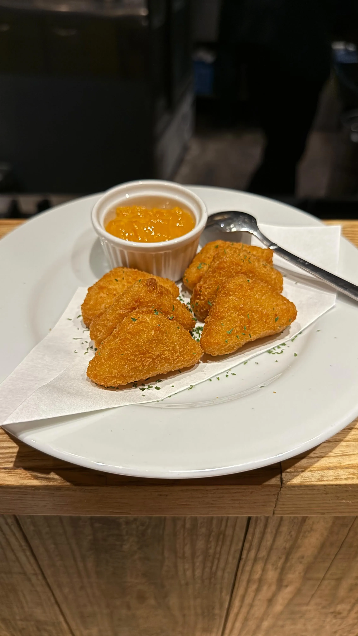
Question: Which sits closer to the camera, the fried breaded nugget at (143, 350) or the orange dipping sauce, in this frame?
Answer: the fried breaded nugget

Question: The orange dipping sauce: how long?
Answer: 55 mm

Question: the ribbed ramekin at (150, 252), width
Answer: 68 mm

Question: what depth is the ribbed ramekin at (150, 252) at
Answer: 369 mm

